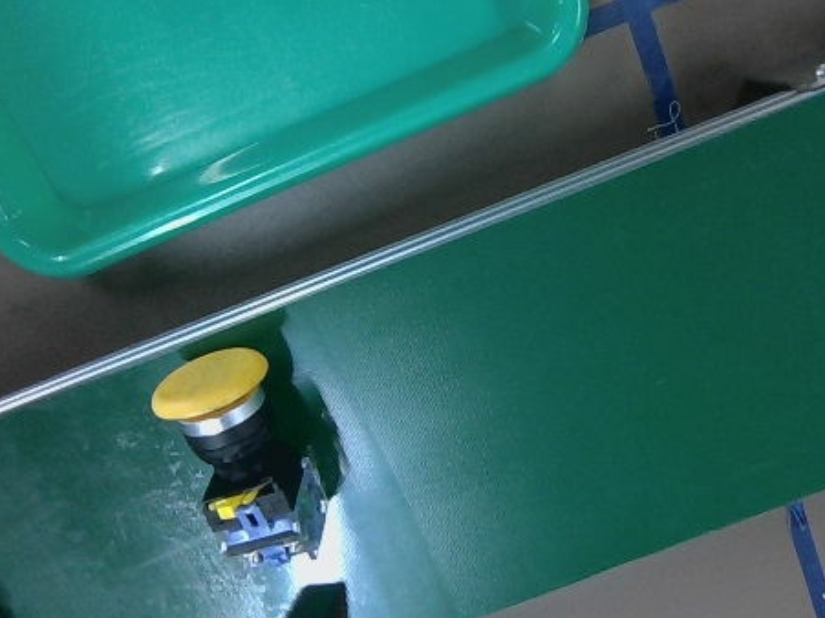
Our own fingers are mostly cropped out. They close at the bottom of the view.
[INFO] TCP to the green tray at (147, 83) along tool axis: 7.6in.
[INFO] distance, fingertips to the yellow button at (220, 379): 7.0in.
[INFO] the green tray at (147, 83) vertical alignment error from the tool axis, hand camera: 4.7in up.
